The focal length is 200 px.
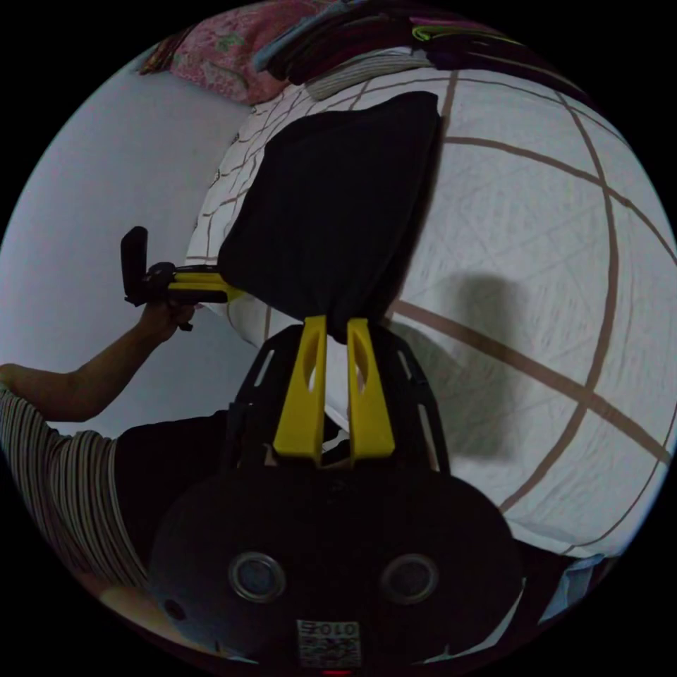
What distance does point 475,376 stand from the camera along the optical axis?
0.481ft

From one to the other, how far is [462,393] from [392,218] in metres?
0.179

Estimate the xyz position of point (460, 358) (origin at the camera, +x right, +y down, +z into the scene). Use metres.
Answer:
(0.108, 0.011, 0.156)

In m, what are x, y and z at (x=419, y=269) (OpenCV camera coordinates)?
(0.080, -0.078, 0.179)

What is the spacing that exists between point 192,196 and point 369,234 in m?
1.070

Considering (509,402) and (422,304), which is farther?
(422,304)

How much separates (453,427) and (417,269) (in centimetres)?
15.6

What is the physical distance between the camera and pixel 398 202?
163 mm

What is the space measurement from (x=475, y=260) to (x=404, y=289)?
0.252ft

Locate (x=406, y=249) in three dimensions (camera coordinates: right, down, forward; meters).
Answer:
(0.070, -0.102, 0.187)

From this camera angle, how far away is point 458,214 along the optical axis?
5.83 inches

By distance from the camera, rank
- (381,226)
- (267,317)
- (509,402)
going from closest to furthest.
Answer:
(509,402) → (381,226) → (267,317)

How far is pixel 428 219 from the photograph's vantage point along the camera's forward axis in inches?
6.66

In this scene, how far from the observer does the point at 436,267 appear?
6.62 inches

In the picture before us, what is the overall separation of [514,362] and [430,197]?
0.605ft

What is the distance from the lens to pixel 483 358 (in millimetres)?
143

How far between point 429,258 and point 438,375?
0.114 metres

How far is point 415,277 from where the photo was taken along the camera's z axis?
18.3 centimetres

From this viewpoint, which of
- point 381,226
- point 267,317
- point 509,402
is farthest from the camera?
point 267,317

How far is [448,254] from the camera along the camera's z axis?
0.160 meters

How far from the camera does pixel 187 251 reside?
28.97 inches

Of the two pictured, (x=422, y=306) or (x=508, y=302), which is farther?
(x=422, y=306)
